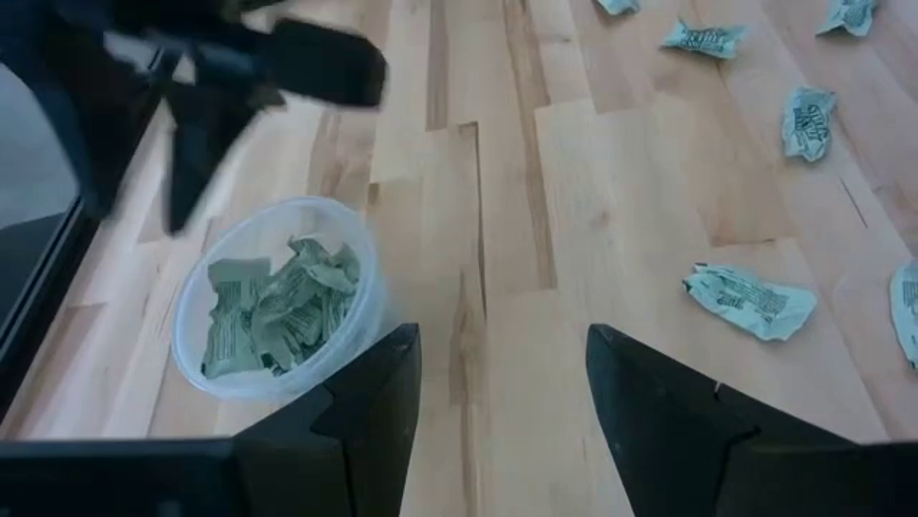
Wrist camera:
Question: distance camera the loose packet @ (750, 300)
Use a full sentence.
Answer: The estimated depth of the loose packet @ (750, 300) from the camera is 23.6 centimeters.

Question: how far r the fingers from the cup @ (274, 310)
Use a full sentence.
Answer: The Euclidean distance from the gripper fingertips to the cup @ (274, 310) is 15.8 centimeters.

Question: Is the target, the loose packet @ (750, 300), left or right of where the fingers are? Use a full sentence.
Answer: Aligning the TCP with the loose packet @ (750, 300) requires a shift to the right.

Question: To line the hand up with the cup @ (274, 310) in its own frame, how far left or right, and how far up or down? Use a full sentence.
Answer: In the gripper frame, pointing the fingers straight at the cup @ (274, 310) calls for a shift of 10.3 centimeters left and 4.5 centimeters down.

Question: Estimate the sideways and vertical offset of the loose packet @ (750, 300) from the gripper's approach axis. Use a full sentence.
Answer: To center the loose packet @ (750, 300) on the tool axis, the gripper moves 13.7 centimeters right and 4.4 centimeters down.

